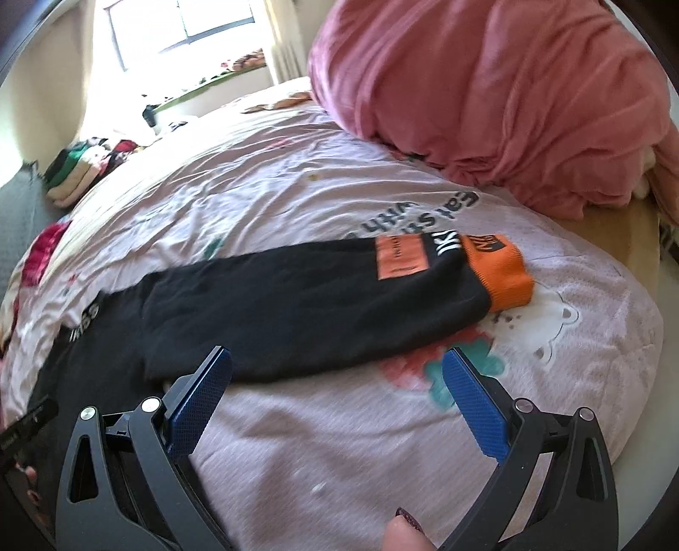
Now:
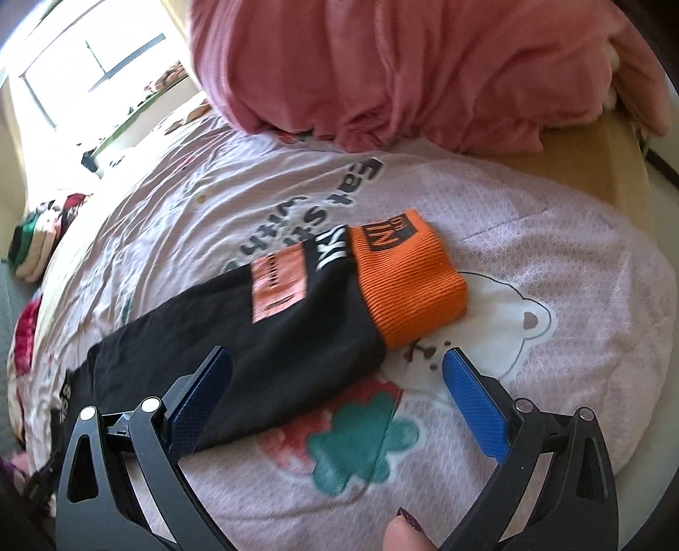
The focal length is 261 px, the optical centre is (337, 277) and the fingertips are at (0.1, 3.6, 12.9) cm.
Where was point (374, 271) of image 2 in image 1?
[479, 262]
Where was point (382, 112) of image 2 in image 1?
[489, 162]
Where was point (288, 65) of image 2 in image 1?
[430, 101]
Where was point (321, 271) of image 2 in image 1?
[442, 254]
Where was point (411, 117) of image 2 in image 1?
[505, 172]
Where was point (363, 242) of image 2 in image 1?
[469, 244]
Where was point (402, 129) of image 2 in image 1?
[495, 178]
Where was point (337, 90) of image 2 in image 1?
[459, 134]
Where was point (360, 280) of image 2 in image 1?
[470, 265]
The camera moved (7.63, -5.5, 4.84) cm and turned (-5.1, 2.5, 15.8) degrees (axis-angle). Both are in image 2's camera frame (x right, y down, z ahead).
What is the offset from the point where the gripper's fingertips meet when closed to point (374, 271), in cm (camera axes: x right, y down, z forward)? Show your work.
In image 1: (479, 262)
Lens distortion: too large to triangulate
Depth by eye ≈ 13.6 cm
Right of the camera = (x - centre x) * depth / focal length = (374 - 337) * 13.6 / 261 = 1.9 cm
Down from the camera = (y - centre y) * depth / focal length = (271 - 277) * 13.6 / 261 = -0.3 cm
Offset = (right, down, depth) - fingertips = (1.9, -0.3, 13.6) - (0.1, 3.6, 12.9) = (1.8, -3.9, 0.7) cm
Between the fingers? no
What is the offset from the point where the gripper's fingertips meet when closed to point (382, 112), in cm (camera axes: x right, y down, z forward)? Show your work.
In image 1: (489, 162)
Lens distortion: too large to triangulate
Depth by eye ≈ 17.9 cm
Right of the camera ≈ 3.7 cm
Down from the camera ≈ -13.5 cm
Offset = (right, down, depth) - fingertips = (3.7, -13.5, 17.9) - (0.1, 3.6, 12.9) = (3.6, -17.1, 5.0) cm
Between the fingers? no
